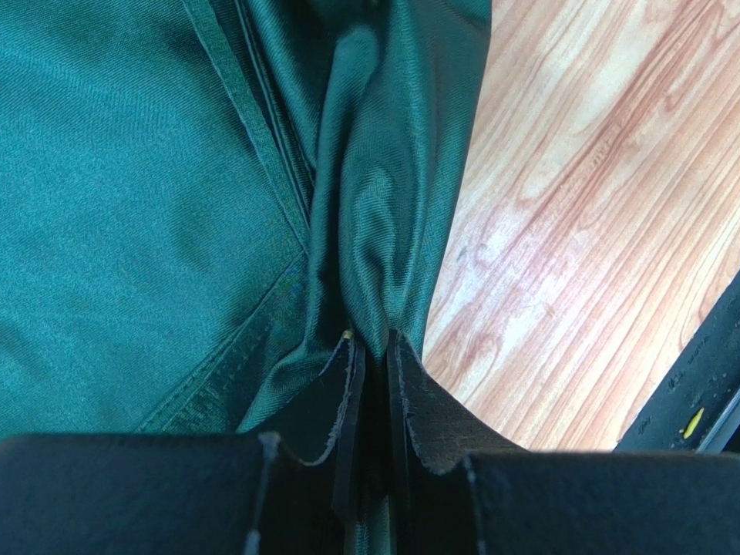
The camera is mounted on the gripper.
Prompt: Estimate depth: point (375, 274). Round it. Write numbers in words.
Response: fourteen centimetres

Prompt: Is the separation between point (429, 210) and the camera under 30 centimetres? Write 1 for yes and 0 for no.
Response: 1

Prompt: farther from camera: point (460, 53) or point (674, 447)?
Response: point (674, 447)

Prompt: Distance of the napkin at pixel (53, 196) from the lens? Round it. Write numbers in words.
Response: sixteen centimetres

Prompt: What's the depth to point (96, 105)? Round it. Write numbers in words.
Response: fifteen centimetres

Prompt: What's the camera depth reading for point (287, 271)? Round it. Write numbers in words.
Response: fifteen centimetres

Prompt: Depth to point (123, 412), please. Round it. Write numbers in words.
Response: sixteen centimetres

